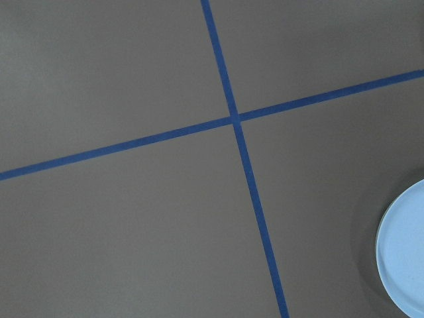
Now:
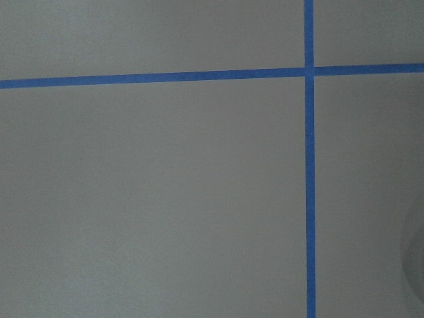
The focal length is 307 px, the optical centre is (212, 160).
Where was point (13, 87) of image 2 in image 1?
out of view
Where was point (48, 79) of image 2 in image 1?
out of view
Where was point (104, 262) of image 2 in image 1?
out of view
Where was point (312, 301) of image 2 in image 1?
out of view
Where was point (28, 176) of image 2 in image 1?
out of view
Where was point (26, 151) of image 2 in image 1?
out of view
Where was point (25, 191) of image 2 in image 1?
out of view
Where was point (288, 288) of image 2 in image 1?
out of view
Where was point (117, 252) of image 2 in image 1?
out of view
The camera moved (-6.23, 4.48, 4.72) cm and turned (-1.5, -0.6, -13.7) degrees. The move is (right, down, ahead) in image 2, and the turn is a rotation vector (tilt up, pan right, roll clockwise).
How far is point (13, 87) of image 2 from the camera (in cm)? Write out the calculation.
Match in image 1: out of view, so can't triangulate
Depth by eye ≈ 37.3 cm
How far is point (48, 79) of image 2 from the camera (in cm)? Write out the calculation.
Match in image 1: out of view, so can't triangulate
Depth by eye ≈ 36.9 cm
